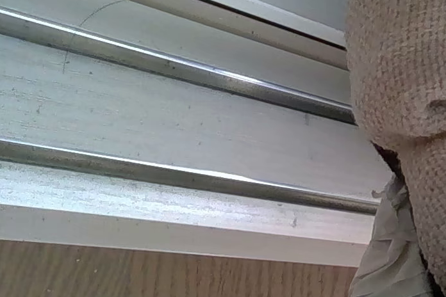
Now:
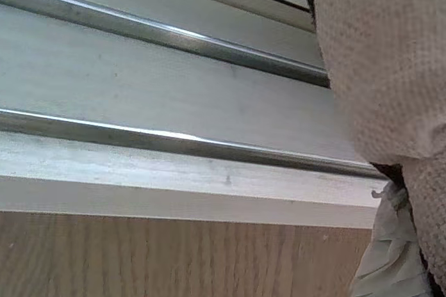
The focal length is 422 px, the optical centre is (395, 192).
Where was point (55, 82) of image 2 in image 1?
[150, 131]
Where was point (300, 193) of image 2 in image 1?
[361, 237]
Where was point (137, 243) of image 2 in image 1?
[203, 274]
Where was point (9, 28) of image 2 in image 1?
[118, 84]
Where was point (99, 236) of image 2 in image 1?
[169, 266]
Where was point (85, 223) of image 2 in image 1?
[159, 253]
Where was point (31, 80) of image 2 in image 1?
[131, 129]
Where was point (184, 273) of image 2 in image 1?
out of view
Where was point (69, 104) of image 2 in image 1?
[160, 150]
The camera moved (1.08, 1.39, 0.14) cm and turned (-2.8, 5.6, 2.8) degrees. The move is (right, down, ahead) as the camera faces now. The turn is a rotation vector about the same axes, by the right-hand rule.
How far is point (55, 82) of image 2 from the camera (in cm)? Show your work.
Match in image 1: (150, 131)
Lens distortion: small
With the camera's turn undone = (150, 131) rotated by (2.8, -5.6, -2.8) degrees = (86, 119)
Shift in y = 119 - 82 = 37 px
Pixels from centre = 119 - 192 = -73 px
Depth = (focal length * move down - pixels from centre * move ahead) / shift = (422 * 1.39 - (-73) * 0.14) / 37 = (586.58 - (-10.22)) / 37 = 596.8 / 37 = 16.1 cm
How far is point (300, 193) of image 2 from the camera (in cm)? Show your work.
Match in image 1: (361, 237)
Lens distortion: small
With the camera's turn undone = (361, 237) rotated by (2.8, -5.6, -2.8) degrees = (321, 219)
Shift in y = 219 - 193 = 26 px
Pixels from centre = 219 - 192 = 27 px
Depth = (focal length * move down - pixels from centre * move ahead) / shift = (422 * 1.39 - 27 * 0.14) / 26 = (586.58 - 3.78) / 26 = 582.8 / 26 = 22.4 cm
